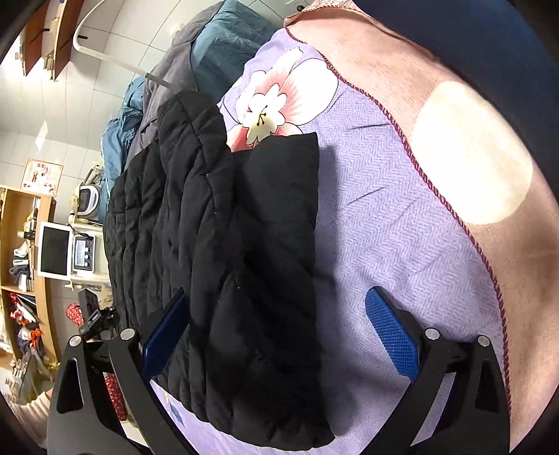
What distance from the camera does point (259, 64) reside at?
7.80 inches

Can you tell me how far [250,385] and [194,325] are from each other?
0.140ft

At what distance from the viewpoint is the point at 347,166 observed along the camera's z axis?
119mm

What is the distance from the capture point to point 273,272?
0.370 feet

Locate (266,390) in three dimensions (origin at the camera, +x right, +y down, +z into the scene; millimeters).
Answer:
(-6, 80, 85)

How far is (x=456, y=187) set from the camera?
7.3 centimetres

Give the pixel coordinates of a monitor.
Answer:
[54, 249]

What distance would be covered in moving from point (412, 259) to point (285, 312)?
7.2cm

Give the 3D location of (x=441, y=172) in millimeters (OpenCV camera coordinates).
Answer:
(78, -27, 79)

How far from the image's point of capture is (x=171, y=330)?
83 millimetres

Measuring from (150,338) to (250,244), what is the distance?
0.232 ft

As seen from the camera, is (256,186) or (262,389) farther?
(256,186)

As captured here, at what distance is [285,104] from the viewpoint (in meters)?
0.16

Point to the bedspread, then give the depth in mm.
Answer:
(402,228), 95 mm

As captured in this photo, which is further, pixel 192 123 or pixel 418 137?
pixel 192 123

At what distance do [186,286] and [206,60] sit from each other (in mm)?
576

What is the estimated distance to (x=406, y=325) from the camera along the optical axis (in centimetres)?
7.1

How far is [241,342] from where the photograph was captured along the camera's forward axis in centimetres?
8.9
